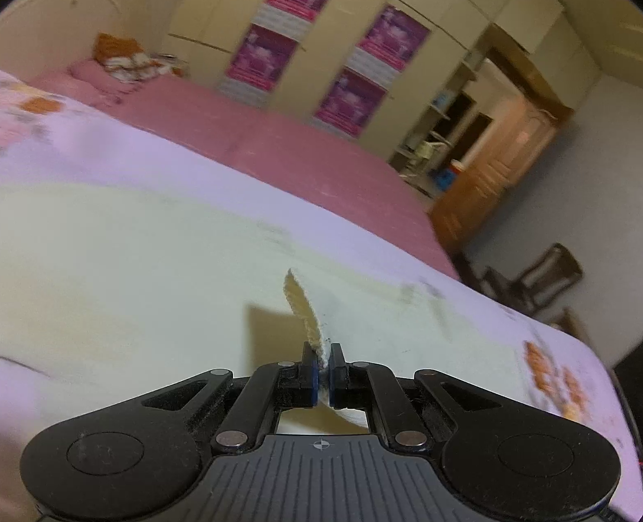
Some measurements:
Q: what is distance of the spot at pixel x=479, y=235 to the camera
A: 269 cm
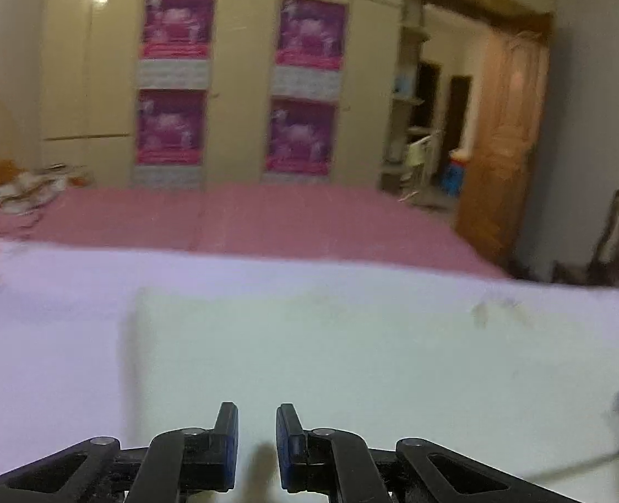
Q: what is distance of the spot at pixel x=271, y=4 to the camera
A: 195 cm
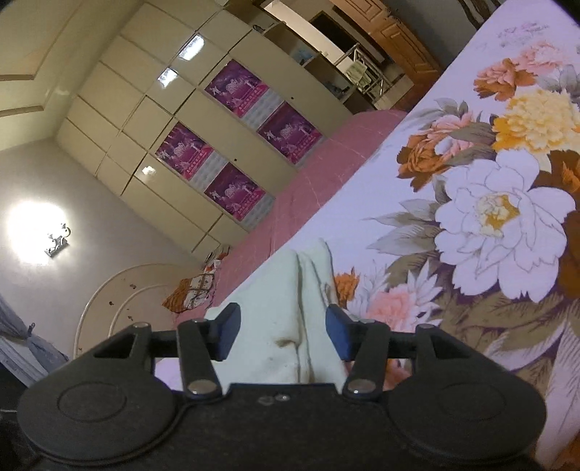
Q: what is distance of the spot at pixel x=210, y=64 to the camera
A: 183 cm
